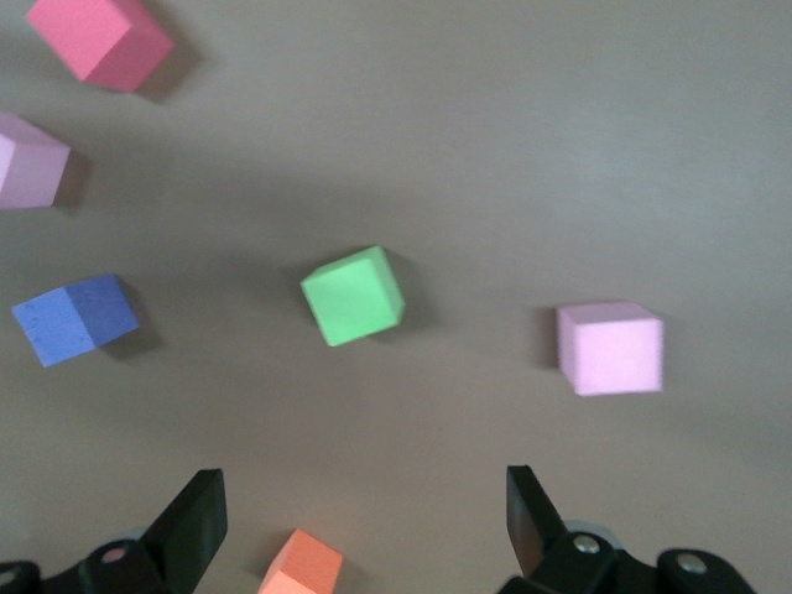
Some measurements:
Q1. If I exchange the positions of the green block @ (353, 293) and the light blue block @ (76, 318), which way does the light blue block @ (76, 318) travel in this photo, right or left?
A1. right

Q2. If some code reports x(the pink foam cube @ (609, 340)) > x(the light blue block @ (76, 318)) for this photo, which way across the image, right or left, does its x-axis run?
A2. right

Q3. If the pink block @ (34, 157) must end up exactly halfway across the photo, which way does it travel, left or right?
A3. right

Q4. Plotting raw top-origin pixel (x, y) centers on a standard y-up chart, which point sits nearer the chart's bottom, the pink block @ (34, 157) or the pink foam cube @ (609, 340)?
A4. the pink block

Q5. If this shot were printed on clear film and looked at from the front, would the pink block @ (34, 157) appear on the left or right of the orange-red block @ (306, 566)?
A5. left

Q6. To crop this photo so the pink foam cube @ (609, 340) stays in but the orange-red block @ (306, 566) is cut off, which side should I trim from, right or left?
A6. left

